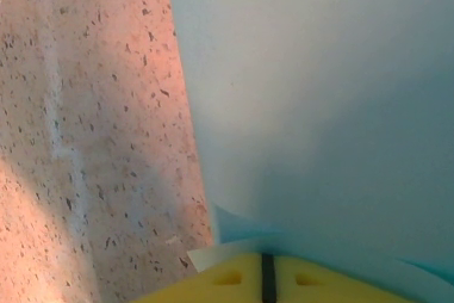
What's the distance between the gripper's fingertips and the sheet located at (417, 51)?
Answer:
5.5 centimeters
